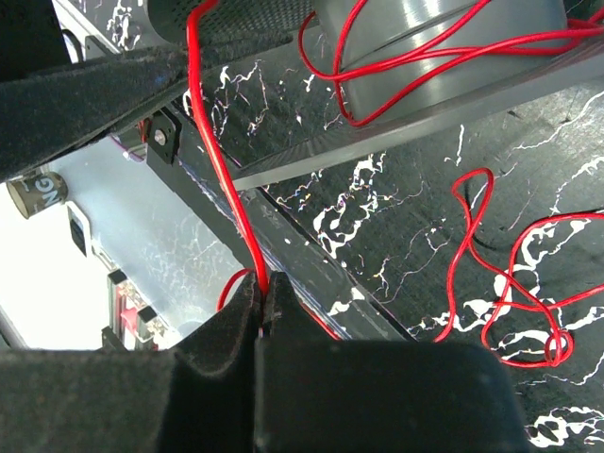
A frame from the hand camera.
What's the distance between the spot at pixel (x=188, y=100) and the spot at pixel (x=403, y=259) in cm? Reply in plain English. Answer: Best guess: 28.8 centimetres.
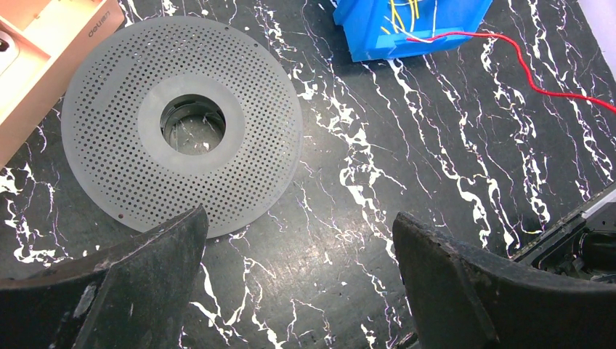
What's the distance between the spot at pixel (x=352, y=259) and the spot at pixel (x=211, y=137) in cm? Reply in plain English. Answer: Best guess: 21.2 centimetres.
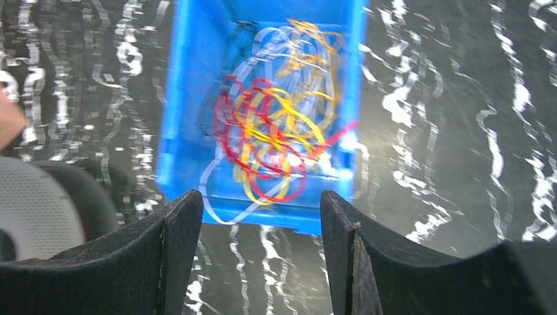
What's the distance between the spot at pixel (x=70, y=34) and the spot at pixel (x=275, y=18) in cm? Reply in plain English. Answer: Best guess: 26.4 centimetres.
